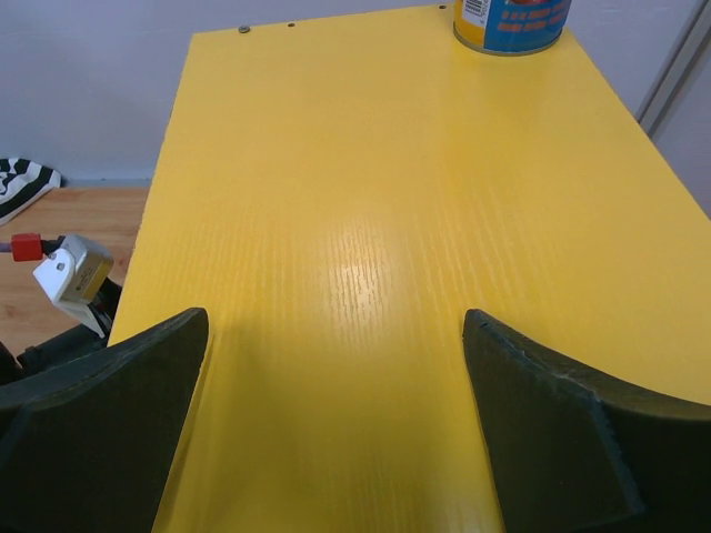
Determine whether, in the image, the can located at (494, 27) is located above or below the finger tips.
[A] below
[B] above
[B]

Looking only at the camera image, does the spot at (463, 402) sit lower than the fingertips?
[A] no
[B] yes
[B]

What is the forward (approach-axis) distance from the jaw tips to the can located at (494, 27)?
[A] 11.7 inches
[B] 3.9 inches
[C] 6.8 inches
[C]

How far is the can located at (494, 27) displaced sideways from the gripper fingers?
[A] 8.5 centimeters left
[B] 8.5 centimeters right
[B]

